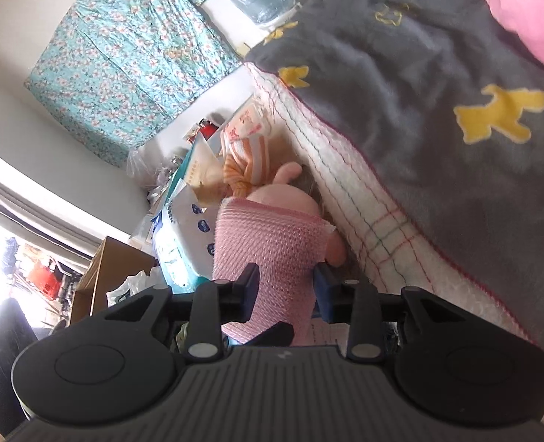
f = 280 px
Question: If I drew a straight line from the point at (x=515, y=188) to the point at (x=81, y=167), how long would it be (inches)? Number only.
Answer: 94.0

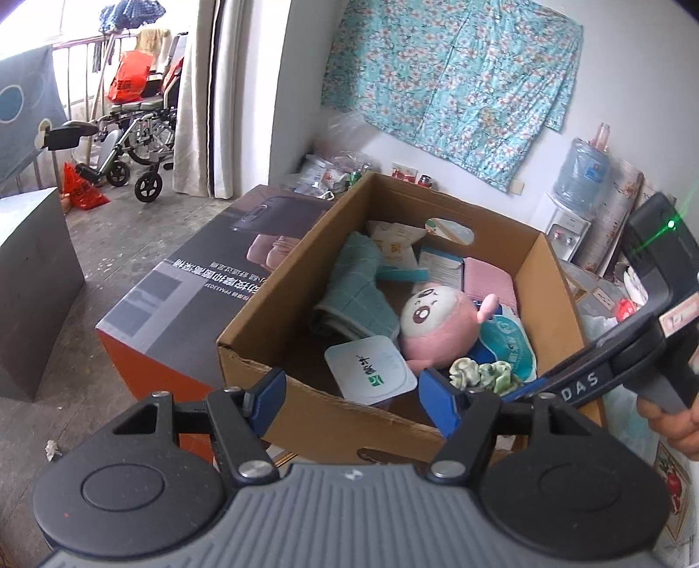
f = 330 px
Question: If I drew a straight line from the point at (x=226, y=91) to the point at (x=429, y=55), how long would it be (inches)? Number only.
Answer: 42.8

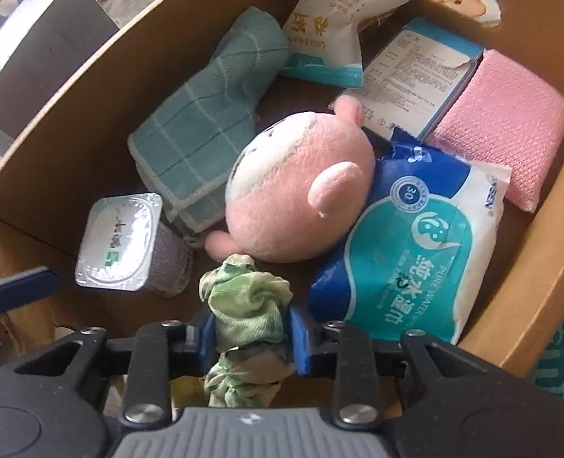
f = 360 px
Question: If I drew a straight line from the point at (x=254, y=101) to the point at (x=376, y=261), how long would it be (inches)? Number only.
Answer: 5.7

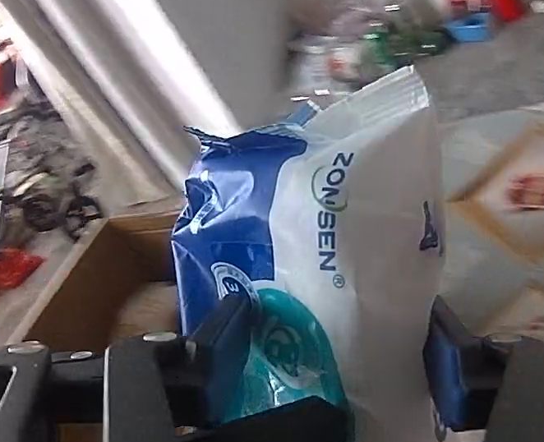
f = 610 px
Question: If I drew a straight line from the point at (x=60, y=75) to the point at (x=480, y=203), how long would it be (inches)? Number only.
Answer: 70.5

